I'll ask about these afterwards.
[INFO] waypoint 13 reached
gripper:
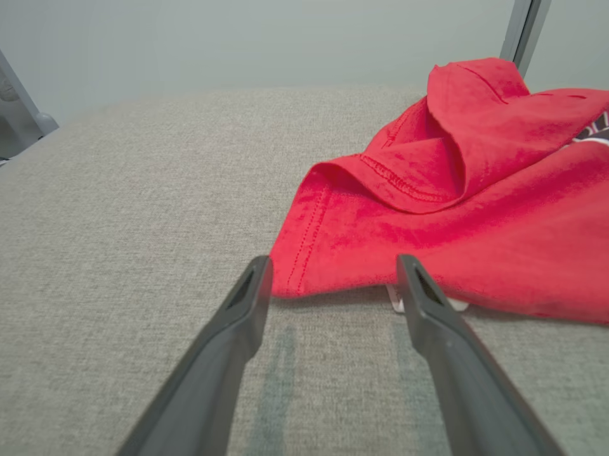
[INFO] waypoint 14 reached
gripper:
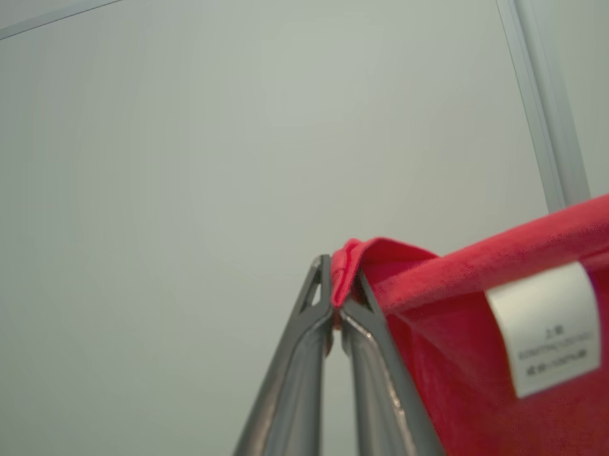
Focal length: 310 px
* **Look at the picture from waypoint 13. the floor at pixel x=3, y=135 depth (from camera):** 49.6 inches
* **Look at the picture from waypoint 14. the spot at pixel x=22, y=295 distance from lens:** 17.3 inches
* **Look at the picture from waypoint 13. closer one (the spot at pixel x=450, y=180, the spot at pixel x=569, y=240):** the spot at pixel x=569, y=240
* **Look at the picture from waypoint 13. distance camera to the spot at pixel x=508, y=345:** 4.5 inches
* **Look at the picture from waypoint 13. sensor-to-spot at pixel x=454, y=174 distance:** 6.4 inches
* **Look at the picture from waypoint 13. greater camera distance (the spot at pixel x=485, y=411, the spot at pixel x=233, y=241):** the spot at pixel x=233, y=241
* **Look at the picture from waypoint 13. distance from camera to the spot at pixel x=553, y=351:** 4.3 inches
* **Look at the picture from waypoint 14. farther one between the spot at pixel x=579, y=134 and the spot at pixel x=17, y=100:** the spot at pixel x=17, y=100
